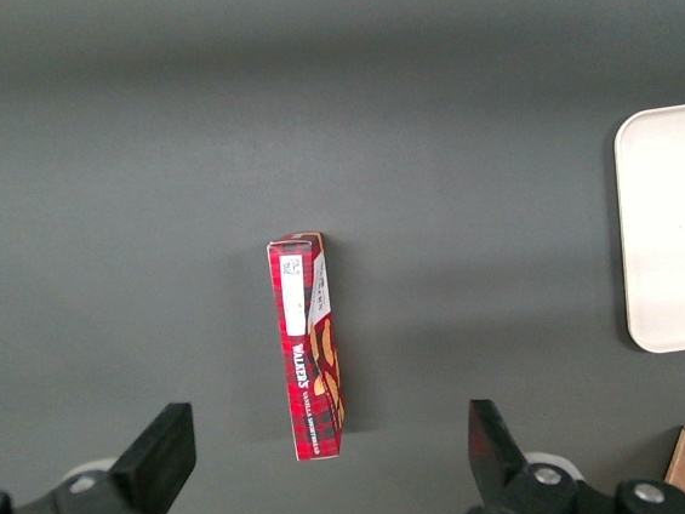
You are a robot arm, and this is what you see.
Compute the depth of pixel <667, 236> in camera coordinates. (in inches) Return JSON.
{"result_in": 19.5}

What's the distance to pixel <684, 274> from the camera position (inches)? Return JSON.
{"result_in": 19.7}

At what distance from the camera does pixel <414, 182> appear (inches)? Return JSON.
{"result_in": 20.1}

